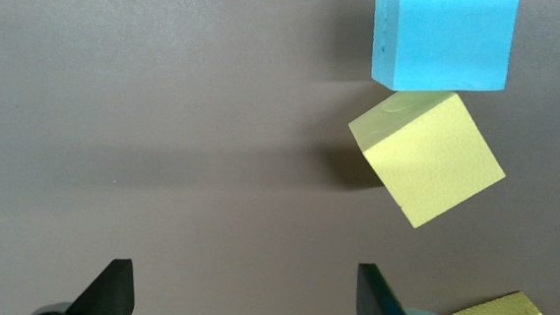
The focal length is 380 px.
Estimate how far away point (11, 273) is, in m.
0.331
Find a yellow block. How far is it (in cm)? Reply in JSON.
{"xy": [420, 141], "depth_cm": 21.5}
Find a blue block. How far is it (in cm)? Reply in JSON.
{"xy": [442, 31], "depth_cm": 19.9}
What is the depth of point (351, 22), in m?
0.260
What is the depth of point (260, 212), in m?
0.303
